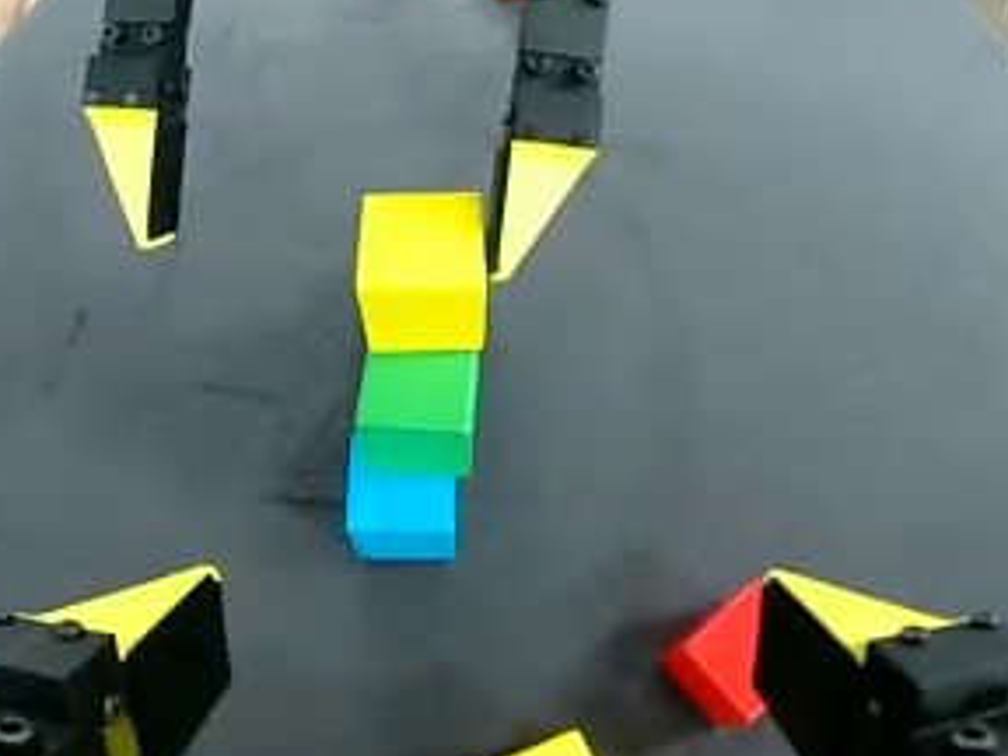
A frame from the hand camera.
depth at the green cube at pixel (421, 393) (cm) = 18.9
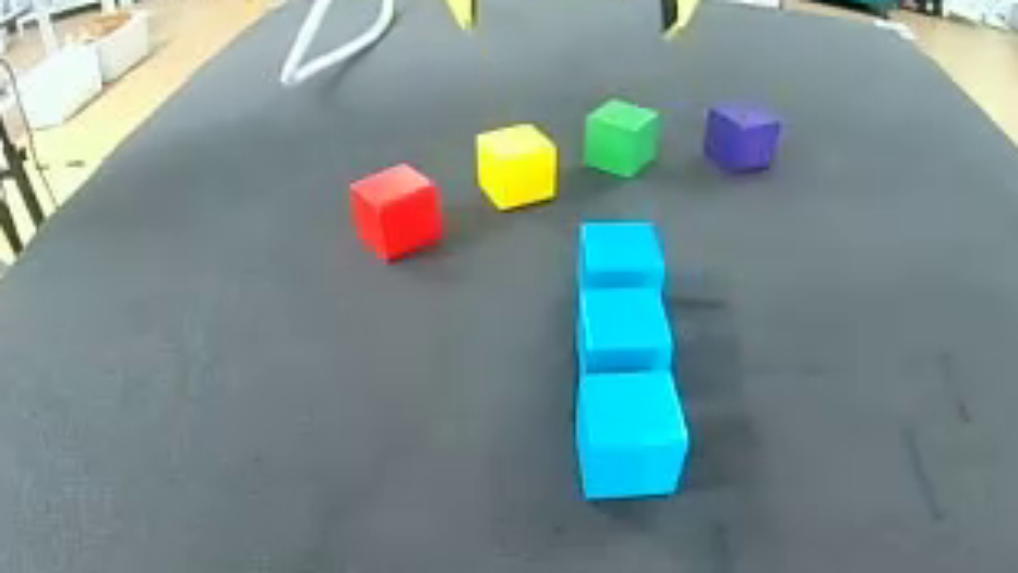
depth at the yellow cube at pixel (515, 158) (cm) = 32.4
